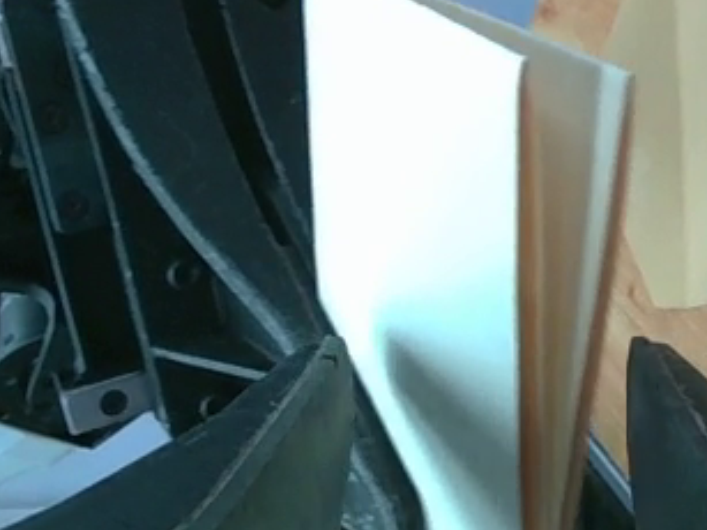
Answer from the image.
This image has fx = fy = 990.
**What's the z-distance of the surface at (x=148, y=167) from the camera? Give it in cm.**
18.6cm

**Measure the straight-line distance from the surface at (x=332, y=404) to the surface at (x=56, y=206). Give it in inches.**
4.0in

